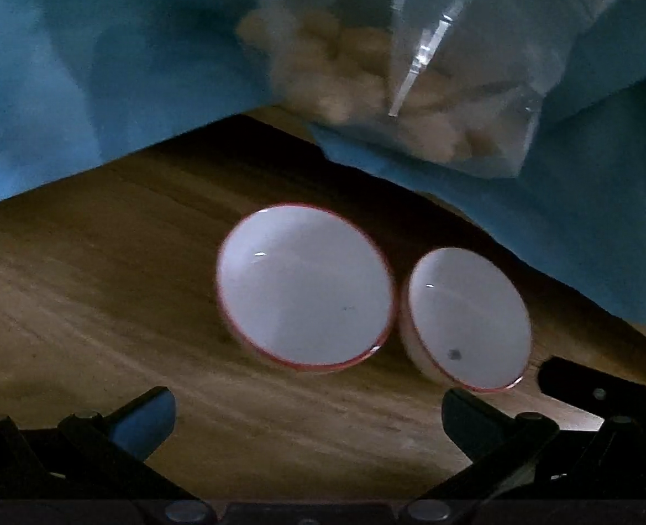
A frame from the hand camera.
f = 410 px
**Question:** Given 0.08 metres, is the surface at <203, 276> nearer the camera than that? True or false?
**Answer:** false

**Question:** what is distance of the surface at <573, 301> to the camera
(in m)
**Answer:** The surface at <573, 301> sits about 0.299 metres away.

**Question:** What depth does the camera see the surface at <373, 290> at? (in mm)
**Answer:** About 199 millimetres.

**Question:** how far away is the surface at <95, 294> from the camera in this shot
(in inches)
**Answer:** Estimated at 7.1 inches.

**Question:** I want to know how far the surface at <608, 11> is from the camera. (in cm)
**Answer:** I'd estimate 14.7 centimetres.

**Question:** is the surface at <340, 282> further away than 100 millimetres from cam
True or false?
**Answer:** true

